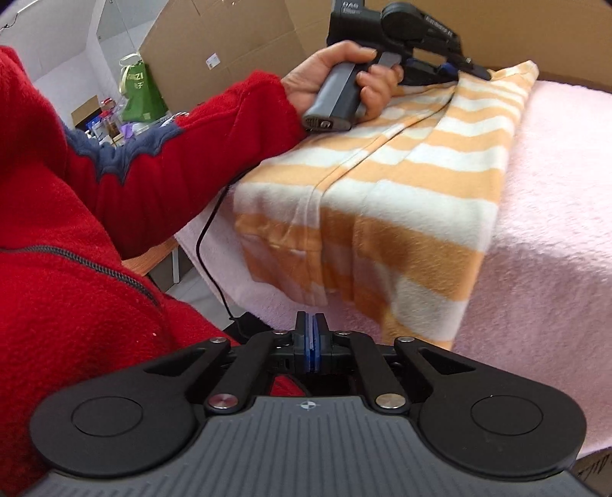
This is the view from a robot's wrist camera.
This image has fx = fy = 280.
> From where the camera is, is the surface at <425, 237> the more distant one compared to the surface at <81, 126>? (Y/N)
N.
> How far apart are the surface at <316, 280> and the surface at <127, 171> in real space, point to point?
Approx. 219 mm.
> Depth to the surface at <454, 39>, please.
Approx. 187 mm.
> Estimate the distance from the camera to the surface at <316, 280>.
Approx. 215 mm.
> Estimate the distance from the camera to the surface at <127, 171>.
Approx. 239 mm.
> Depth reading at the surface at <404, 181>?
Approx. 154 mm.
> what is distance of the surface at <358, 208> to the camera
Approx. 166 mm.
